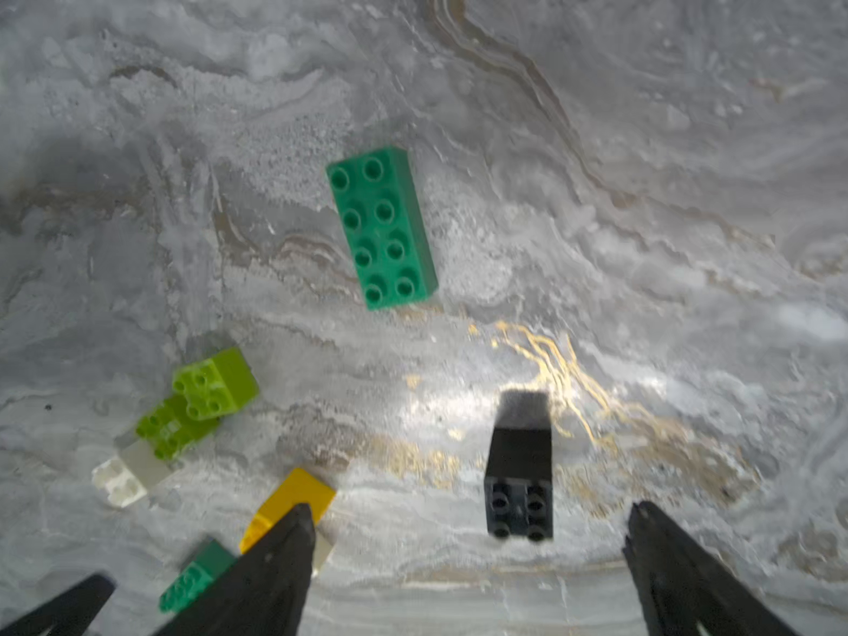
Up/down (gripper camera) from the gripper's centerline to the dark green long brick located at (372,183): up
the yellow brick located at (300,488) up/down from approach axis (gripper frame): down: 10.4 cm
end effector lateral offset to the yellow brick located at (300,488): left: 11.3 cm
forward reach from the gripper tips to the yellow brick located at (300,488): 9.6 cm
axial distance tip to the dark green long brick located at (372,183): 10.2 cm
